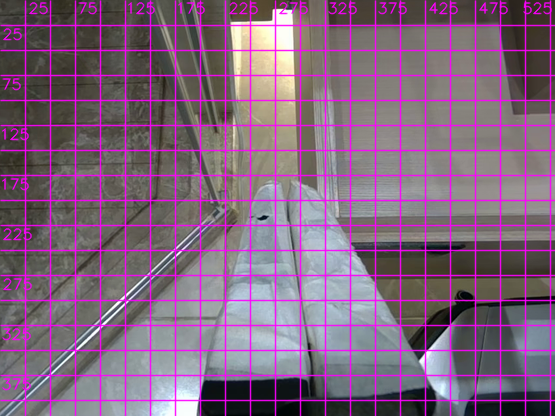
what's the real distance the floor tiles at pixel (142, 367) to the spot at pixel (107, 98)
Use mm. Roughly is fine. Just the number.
351

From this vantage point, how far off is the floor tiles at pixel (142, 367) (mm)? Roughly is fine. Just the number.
499

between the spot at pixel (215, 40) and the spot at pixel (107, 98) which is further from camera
spot at pixel (107, 98)

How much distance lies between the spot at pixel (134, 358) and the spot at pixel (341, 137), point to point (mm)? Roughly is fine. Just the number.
346

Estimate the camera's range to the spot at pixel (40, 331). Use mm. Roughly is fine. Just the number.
484

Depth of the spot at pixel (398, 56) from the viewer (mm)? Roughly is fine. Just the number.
416

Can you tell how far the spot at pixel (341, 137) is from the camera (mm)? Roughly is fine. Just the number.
395

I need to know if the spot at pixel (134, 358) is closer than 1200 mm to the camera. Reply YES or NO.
YES

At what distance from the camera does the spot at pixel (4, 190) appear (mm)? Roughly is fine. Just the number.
524

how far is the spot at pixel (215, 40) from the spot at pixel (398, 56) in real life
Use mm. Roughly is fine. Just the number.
174

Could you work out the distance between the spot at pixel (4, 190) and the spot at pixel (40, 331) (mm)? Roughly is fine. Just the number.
183

